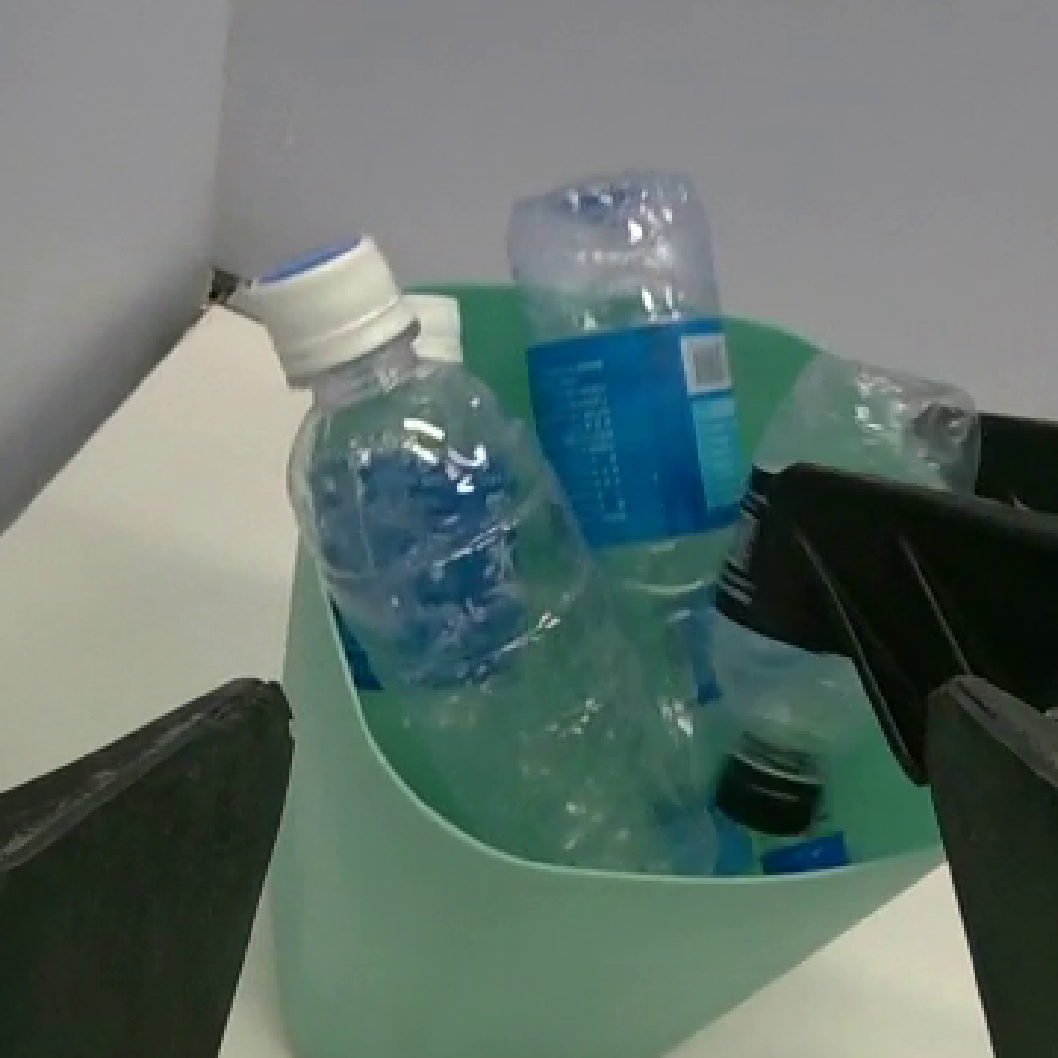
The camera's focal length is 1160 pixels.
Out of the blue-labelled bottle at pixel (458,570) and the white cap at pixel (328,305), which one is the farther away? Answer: blue-labelled bottle
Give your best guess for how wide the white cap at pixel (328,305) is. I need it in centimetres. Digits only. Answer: 3.0
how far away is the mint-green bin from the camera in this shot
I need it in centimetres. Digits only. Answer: 33.3
